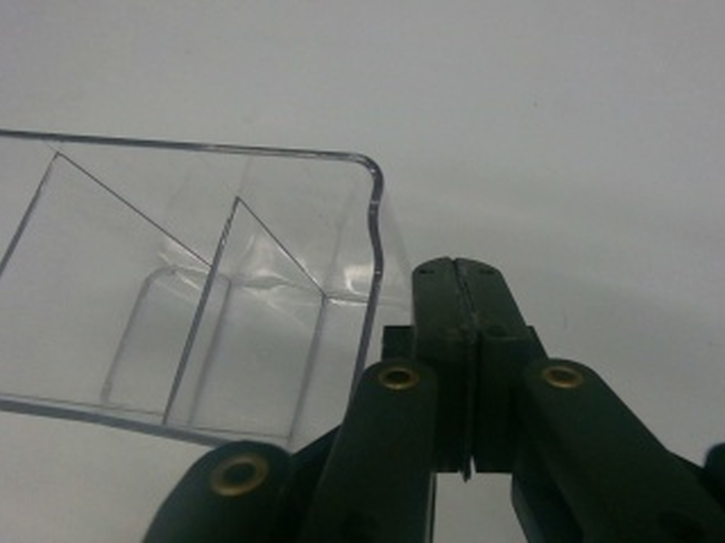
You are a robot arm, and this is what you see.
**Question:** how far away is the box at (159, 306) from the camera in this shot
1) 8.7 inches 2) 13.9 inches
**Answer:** 1

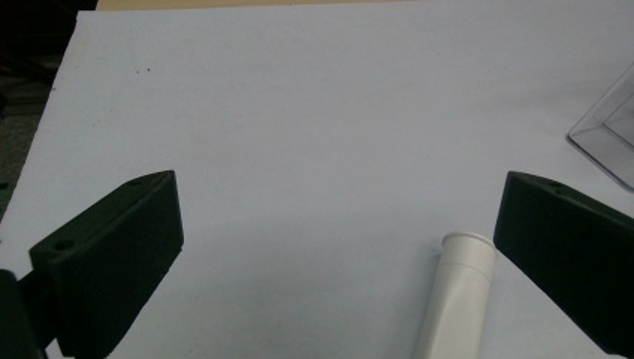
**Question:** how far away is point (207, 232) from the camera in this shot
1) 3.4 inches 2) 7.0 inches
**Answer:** 2

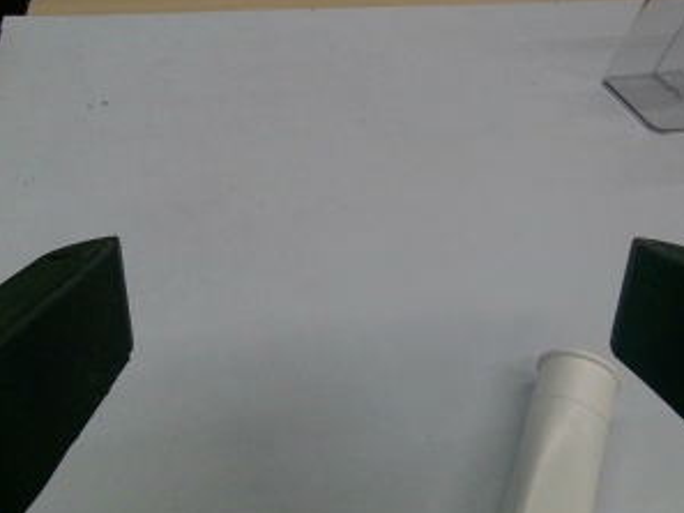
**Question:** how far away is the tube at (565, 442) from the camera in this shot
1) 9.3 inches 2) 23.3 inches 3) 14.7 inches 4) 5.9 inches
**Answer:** 4

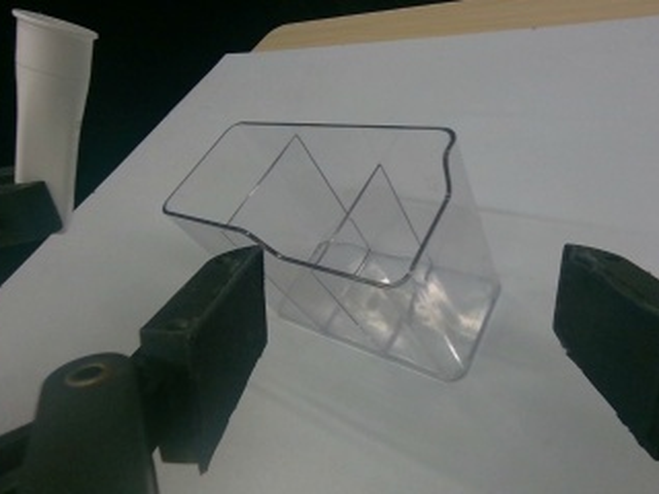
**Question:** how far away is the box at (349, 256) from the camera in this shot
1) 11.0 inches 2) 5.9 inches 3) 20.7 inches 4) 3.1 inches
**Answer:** 1

